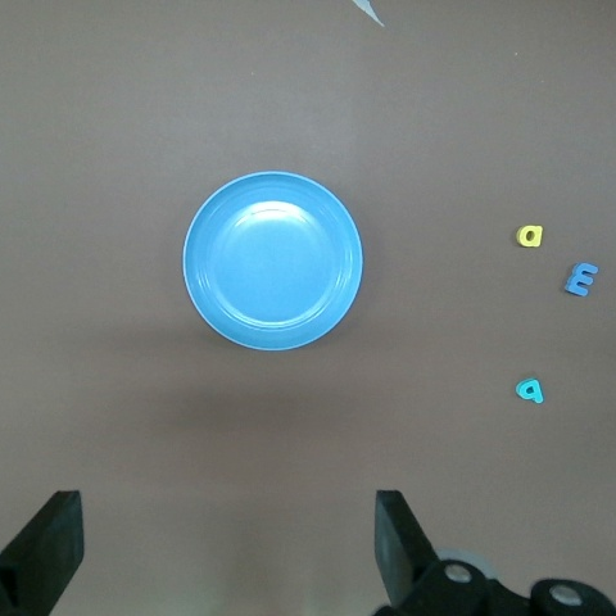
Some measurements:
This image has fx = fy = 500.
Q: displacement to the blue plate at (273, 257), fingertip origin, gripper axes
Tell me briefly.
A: Approximately 2.3 centimeters right, 9.0 centimeters up and 41.1 centimeters forward.
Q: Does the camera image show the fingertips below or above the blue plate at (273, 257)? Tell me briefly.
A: In the camera image, the fingertips are below the blue plate at (273, 257).
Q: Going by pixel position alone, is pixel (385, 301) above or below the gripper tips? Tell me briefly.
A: In the image, pixel (385, 301) is above the gripper tips.
